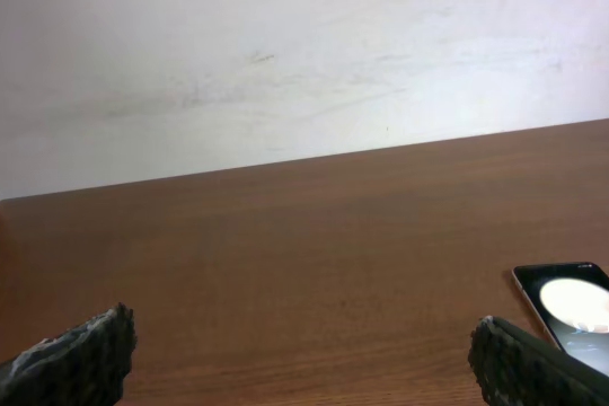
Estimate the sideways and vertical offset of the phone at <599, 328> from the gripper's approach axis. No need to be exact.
right by 22cm, down by 13cm
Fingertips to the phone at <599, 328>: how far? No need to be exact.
28cm
